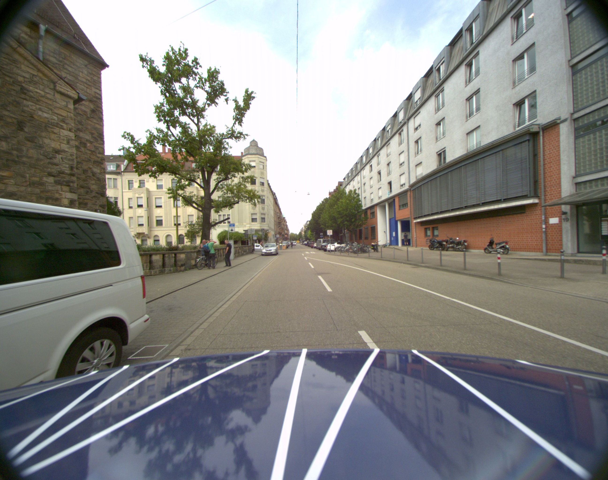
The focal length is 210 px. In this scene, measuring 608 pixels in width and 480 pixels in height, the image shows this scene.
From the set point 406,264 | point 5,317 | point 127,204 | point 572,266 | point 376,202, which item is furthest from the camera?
point 127,204

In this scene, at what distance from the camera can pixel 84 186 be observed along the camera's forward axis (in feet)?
33.2

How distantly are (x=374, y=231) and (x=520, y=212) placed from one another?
24.9 meters

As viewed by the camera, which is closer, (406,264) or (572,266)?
(572,266)

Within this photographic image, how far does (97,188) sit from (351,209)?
30673mm

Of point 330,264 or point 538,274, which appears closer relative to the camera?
point 538,274

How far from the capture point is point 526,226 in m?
13.0

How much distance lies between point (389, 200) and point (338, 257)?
1858cm

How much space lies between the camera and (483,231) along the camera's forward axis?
16.0m

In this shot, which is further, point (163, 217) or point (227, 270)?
point (163, 217)

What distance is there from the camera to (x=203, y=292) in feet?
23.8

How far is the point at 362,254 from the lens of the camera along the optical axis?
1983cm

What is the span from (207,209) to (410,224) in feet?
89.2

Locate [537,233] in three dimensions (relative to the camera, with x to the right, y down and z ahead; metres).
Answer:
(13.49, -0.54, 12.42)

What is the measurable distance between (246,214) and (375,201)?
24.2m

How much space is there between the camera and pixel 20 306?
1647mm

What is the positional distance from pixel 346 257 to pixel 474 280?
36.1 ft

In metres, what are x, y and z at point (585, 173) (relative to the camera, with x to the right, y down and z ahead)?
(13.73, -3.35, 10.45)

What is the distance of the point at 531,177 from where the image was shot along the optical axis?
12.3 meters

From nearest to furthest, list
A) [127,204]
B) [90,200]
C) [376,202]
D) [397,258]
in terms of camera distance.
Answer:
[90,200]
[397,258]
[376,202]
[127,204]

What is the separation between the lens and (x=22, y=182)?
637cm

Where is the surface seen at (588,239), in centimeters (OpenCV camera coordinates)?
(1467, -15, 1106)

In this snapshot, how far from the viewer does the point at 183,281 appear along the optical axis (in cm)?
918
